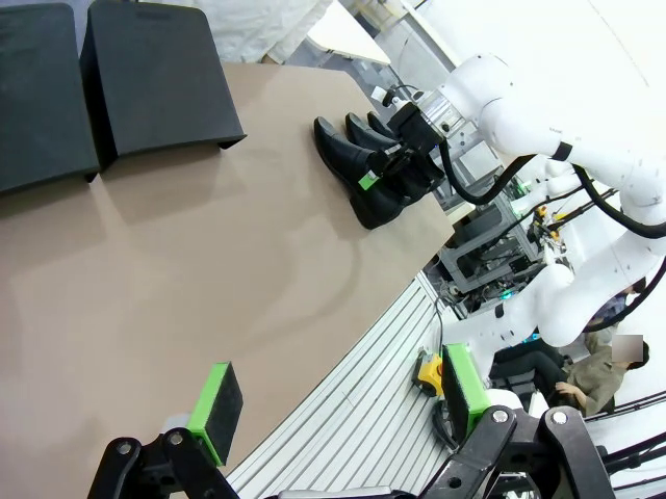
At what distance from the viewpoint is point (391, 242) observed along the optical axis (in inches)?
31.94

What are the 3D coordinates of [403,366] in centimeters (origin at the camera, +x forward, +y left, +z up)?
(87.0, -16.9, -26.6)

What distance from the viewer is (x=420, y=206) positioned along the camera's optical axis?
3.281 feet

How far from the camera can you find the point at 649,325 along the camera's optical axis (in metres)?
2.28

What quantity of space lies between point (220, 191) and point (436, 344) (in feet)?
2.39

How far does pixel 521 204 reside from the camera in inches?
95.82

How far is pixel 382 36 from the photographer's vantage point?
146.92 inches

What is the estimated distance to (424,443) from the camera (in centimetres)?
80.0

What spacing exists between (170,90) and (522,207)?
252.2 centimetres

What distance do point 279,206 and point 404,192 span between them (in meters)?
0.29

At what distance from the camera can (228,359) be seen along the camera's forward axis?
43.8 centimetres

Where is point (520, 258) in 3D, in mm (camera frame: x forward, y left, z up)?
(2547, -1382, -22)

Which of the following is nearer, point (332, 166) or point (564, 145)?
point (564, 145)

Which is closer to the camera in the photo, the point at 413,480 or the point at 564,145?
the point at 564,145

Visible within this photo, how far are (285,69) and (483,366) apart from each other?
929mm

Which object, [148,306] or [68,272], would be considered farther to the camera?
[148,306]

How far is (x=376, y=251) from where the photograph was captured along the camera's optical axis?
75.6 cm

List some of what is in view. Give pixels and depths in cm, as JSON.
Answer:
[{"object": "stand", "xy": [157, 83], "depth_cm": 43.0}]
